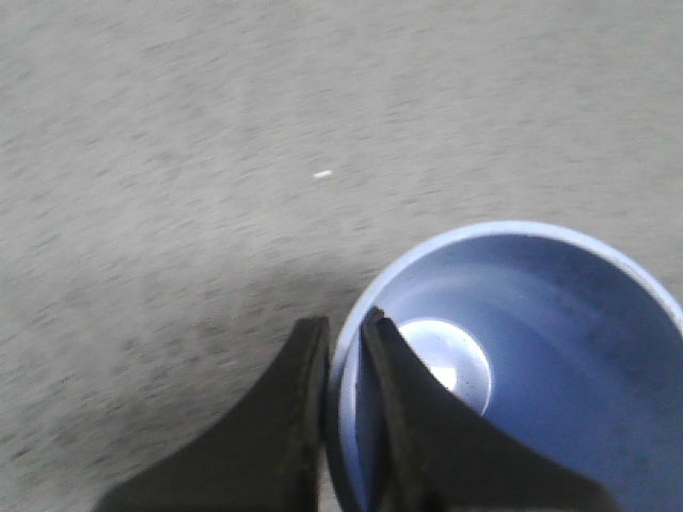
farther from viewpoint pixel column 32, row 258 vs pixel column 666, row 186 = Pixel column 666, row 186
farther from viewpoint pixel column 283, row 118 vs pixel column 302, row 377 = Pixel column 283, row 118
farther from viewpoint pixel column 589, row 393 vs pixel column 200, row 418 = Pixel column 200, row 418
